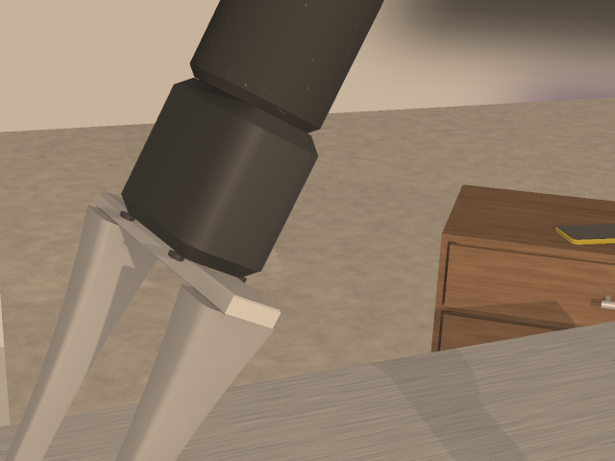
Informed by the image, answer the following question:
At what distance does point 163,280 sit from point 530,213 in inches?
57.43

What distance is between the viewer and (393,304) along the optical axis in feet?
8.858

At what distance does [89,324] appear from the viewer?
0.311 metres

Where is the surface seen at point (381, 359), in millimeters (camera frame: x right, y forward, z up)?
(186, 2376, -324)

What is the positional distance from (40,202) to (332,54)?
333.4cm

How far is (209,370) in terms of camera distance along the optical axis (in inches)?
10.27

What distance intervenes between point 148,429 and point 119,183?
138.68 inches

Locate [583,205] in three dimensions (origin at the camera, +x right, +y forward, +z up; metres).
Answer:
(0.481, 1.653, 0.044)

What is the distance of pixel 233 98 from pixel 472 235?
4.060ft

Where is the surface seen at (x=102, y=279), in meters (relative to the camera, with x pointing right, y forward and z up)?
(-0.067, 0.308, -0.016)

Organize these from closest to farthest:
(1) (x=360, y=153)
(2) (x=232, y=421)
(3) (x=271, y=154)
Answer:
(3) (x=271, y=154) → (2) (x=232, y=421) → (1) (x=360, y=153)

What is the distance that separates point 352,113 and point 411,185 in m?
1.330

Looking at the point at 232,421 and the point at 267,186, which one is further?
the point at 232,421

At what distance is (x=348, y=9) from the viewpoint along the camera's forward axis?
0.267 m

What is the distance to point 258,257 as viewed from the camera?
0.275 meters

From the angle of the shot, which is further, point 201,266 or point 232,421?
point 232,421

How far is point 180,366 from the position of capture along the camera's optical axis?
0.256 m

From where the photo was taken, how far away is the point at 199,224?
0.862 feet

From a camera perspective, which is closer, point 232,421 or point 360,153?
point 232,421

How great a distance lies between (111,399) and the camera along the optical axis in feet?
7.027

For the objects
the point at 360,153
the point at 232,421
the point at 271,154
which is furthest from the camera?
the point at 360,153

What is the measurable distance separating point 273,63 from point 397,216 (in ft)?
10.530

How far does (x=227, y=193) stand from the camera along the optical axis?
0.262 meters
